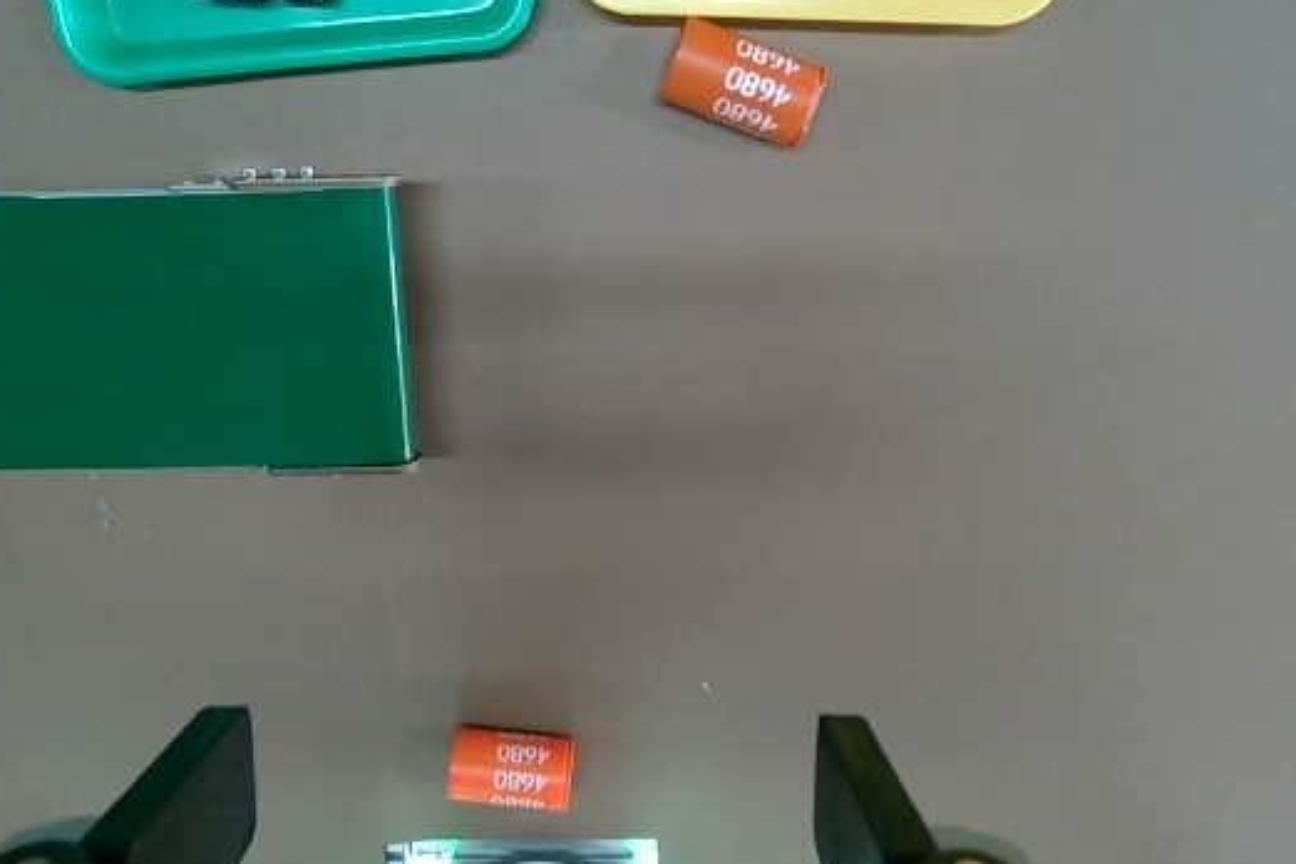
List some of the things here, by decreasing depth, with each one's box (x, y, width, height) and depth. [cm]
- orange cylinder: [447, 725, 127, 87], 64.3 cm
- orange cylinder: [660, 17, 167, 129], 49.8 cm

